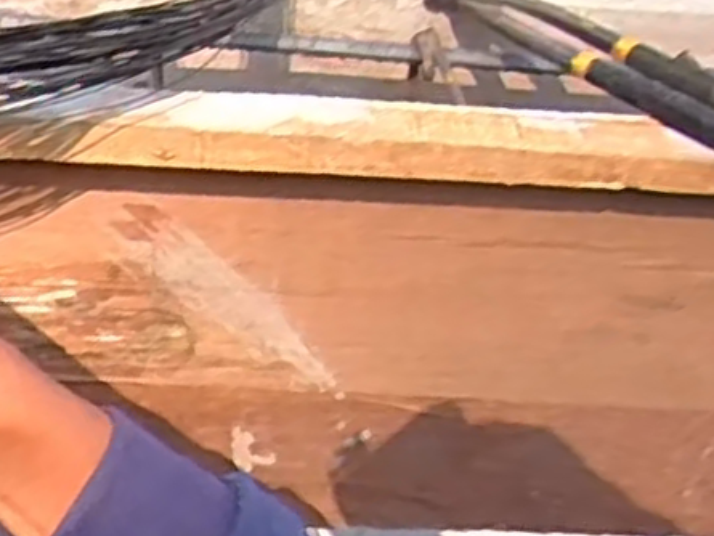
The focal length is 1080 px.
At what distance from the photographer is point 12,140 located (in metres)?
0.446

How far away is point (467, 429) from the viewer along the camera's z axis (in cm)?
62.5

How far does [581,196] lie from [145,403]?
0.257 m

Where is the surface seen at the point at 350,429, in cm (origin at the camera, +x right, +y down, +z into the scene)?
(-0.4, 9.2, 61.7)

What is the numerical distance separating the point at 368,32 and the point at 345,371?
0.188 metres

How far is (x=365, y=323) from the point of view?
574mm

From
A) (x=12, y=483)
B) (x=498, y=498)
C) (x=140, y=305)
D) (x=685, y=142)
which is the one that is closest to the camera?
(x=12, y=483)

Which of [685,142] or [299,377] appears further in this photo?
[299,377]

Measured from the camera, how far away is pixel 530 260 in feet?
1.842

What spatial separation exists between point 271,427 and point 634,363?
0.678 feet

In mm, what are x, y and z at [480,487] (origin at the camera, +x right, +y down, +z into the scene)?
(75, 133, 663)

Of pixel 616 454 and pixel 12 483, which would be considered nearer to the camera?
pixel 12 483

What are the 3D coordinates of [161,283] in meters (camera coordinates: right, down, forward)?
(-0.098, 0.008, 0.536)

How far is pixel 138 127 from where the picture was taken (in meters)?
0.447

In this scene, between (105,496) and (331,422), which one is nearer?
(105,496)

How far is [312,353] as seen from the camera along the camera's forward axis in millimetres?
576

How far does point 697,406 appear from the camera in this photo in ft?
2.108

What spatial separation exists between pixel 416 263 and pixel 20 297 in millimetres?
201

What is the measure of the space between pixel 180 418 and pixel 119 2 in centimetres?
23.0

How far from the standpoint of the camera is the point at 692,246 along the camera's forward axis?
1.820 ft

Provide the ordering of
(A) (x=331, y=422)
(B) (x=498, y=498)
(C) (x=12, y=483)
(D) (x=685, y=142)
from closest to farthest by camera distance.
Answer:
(C) (x=12, y=483)
(D) (x=685, y=142)
(A) (x=331, y=422)
(B) (x=498, y=498)

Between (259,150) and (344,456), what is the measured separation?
238mm

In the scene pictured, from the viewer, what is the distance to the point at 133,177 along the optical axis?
0.493 metres
